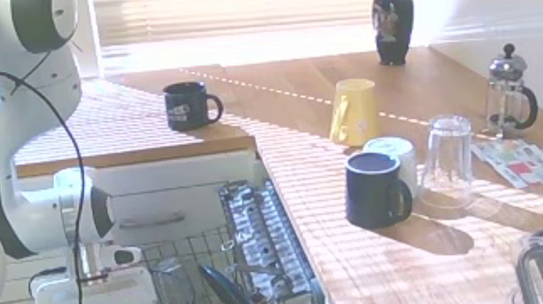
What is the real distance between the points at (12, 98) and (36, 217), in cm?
21.0
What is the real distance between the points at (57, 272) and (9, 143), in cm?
30.1
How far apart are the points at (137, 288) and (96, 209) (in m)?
0.184
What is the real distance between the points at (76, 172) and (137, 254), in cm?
17.1
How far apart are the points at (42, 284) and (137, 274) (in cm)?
15.4
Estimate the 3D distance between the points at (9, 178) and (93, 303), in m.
0.278
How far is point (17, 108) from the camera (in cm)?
87.4
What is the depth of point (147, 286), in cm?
112.5
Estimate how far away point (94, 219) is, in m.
1.013
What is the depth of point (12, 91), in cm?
86.1
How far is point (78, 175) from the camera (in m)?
1.086
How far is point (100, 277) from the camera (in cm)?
110.8
